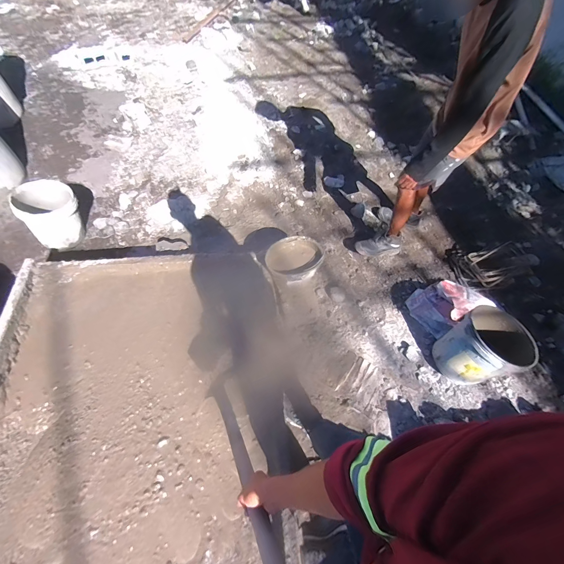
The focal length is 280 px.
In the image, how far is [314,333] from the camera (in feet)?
5.291

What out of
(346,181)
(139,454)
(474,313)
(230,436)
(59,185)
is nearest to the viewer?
(230,436)

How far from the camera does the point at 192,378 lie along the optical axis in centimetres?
138.4

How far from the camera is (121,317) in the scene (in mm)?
1481

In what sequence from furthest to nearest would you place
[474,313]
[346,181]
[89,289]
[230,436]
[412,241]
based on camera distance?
[346,181] > [412,241] > [89,289] > [474,313] > [230,436]

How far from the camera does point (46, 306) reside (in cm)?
149.5

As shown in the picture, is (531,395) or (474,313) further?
(531,395)

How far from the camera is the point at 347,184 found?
2.337 m

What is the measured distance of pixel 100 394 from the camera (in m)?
1.303

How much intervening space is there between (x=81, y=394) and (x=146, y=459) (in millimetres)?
439

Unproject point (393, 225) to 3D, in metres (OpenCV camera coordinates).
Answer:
(0.693, -0.350, 1.772)

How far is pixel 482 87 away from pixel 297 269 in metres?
1.065

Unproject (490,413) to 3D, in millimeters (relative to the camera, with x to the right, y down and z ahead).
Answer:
(1092, 687, 1490)

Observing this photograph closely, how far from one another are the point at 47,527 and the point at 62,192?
5.555 ft

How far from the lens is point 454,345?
142.5 cm

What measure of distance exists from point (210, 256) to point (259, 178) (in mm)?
1013

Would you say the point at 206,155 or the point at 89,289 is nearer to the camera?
the point at 89,289

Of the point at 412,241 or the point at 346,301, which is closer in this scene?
the point at 346,301

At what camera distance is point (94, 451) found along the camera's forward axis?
1.191 m

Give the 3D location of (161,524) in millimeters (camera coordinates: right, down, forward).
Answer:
(-466, 934, 1095)

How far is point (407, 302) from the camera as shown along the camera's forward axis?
1.783 meters

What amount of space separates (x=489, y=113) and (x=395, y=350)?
119.7 centimetres

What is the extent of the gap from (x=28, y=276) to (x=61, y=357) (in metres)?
0.487
